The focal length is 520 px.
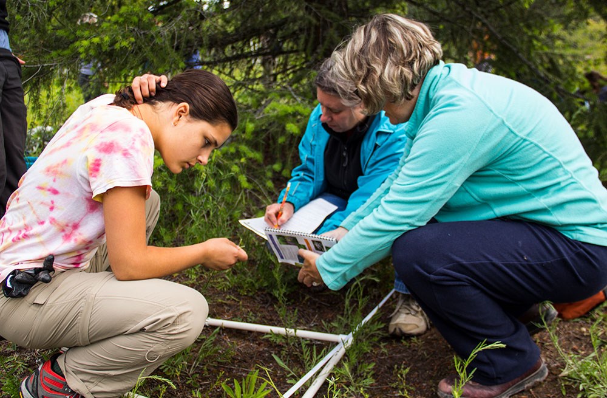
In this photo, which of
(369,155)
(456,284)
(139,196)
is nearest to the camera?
(139,196)

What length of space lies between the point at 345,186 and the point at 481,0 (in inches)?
84.6

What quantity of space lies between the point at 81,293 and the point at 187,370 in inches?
25.3

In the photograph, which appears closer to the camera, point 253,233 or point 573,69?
point 253,233

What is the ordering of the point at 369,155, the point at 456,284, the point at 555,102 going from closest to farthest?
the point at 456,284 < the point at 369,155 < the point at 555,102

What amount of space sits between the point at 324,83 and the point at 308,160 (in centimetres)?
64

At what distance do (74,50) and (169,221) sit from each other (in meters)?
1.14

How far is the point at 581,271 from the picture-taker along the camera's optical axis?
1885mm

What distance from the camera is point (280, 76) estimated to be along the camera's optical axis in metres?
4.18

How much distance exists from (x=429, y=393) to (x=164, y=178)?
1.97 m

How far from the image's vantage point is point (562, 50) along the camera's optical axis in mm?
4242

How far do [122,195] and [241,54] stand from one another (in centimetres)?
274

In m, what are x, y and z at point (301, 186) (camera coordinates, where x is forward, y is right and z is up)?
(3.00, -0.01, 0.07)

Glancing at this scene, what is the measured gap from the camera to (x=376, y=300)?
286cm

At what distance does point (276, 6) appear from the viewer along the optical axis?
3547 mm

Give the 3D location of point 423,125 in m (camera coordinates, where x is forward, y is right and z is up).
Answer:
(1.89, 0.43, 0.26)

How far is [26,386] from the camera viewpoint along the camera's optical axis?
1.73 m

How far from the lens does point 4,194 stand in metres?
2.62

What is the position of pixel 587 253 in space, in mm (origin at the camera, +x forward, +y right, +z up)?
(1864, 1008, -192)

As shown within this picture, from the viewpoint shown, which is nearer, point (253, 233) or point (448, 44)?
point (253, 233)

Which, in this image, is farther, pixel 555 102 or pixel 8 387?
pixel 555 102

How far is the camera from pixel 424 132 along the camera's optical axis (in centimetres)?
184

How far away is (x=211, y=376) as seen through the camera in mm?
2150
